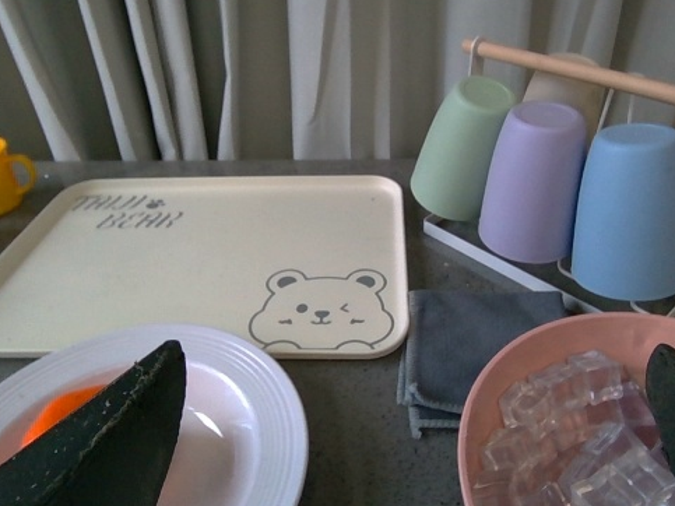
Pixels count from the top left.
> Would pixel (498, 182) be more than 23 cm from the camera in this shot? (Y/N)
Y
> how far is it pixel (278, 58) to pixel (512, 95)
31.7 cm
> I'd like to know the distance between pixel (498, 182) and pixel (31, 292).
41.3 cm
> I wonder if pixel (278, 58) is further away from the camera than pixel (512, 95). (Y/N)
Y
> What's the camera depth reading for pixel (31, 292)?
50.8 cm
